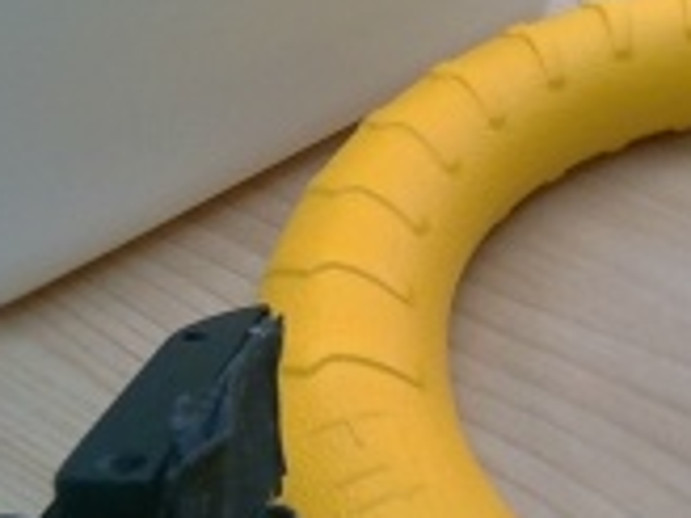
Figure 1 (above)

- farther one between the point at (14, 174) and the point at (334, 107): the point at (334, 107)
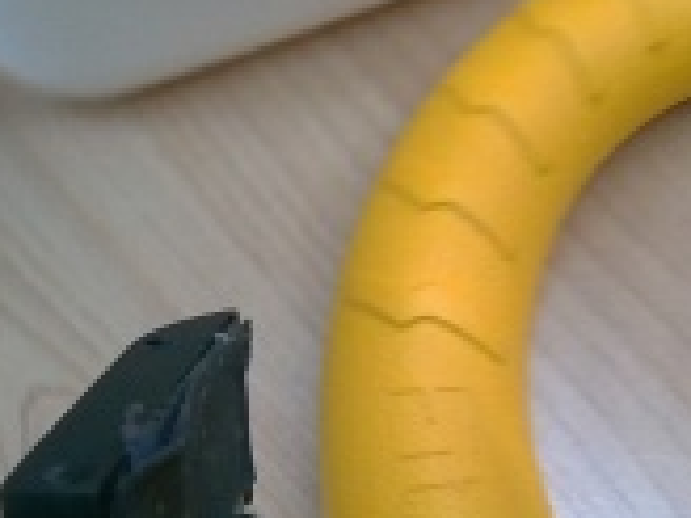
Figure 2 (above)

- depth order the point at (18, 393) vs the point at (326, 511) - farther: the point at (18, 393)
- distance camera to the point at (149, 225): 22.7 cm
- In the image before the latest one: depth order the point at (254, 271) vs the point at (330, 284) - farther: the point at (254, 271)
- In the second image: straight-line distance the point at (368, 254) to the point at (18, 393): 8.3 cm
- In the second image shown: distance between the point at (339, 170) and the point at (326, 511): 9.1 cm
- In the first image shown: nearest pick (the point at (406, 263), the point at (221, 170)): the point at (406, 263)
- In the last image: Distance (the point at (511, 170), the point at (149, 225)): 8.8 cm
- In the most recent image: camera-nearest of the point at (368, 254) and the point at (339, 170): the point at (368, 254)
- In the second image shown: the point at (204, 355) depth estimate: 9.2 cm
